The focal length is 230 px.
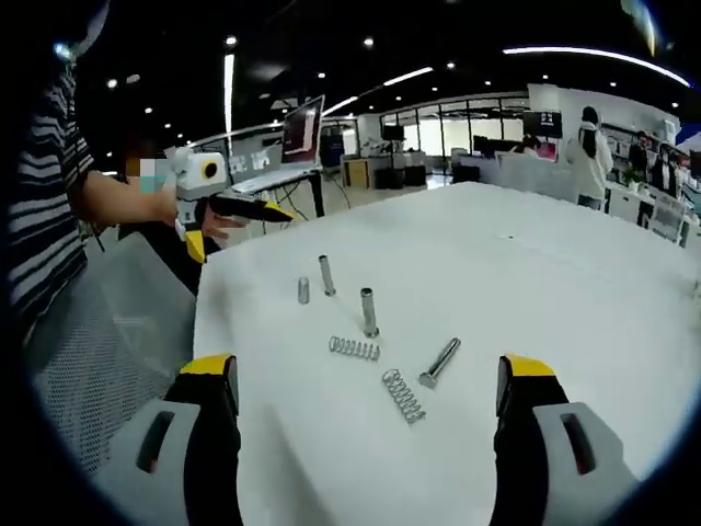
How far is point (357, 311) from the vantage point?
275mm

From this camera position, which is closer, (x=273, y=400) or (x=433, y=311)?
(x=273, y=400)

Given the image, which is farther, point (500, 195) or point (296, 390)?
point (500, 195)

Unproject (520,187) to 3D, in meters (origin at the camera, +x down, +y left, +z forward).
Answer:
(-0.360, -0.799, 0.908)

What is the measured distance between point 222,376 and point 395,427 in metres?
0.135

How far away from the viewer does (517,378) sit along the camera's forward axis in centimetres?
6.8

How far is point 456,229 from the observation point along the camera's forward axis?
1.583 feet

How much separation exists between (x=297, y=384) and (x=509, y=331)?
0.227m

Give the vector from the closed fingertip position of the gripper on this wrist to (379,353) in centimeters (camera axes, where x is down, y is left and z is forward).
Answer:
(2.9, -1.6, 8.9)

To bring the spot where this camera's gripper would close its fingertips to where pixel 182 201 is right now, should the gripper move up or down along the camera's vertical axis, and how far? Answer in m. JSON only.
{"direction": "up", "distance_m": 0.139}

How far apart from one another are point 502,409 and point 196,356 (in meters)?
0.296

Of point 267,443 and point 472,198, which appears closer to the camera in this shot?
point 267,443

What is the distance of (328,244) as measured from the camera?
1.519 feet

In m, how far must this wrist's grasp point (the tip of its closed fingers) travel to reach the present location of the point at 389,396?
0.071

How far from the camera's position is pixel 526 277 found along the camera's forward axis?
0.291 meters

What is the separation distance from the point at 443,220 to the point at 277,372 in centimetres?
49.0

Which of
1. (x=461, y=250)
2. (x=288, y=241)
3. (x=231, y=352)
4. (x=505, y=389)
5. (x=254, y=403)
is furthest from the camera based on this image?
(x=288, y=241)

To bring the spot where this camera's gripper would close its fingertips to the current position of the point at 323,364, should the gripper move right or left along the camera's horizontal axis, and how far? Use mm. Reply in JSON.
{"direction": "left", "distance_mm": 39}

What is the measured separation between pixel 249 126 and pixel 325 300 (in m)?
6.106

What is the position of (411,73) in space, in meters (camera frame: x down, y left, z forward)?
(-3.521, -0.979, 3.262)

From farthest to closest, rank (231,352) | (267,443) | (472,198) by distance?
1. (472,198)
2. (231,352)
3. (267,443)

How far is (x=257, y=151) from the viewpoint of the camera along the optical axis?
4366 millimetres

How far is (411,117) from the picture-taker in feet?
15.473

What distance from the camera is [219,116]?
145.27 inches

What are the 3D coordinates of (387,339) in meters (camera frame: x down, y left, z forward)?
(0.082, -0.029, 0.231)

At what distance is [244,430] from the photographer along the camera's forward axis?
13.8cm

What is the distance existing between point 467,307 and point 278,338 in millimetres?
225
